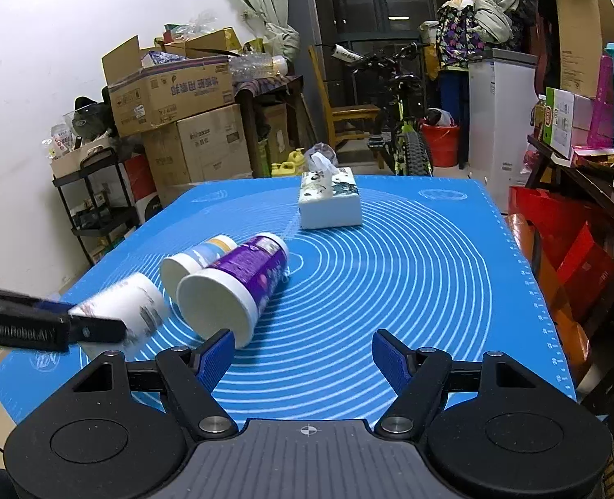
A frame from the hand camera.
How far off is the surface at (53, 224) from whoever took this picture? 106.9 centimetres
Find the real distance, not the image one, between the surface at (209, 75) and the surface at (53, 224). 96.7 centimetres
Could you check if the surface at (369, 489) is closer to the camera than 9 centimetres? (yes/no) yes
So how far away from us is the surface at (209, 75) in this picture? 107.7 centimetres
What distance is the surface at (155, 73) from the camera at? 85.3 centimetres
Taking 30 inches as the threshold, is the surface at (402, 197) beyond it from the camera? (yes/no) no
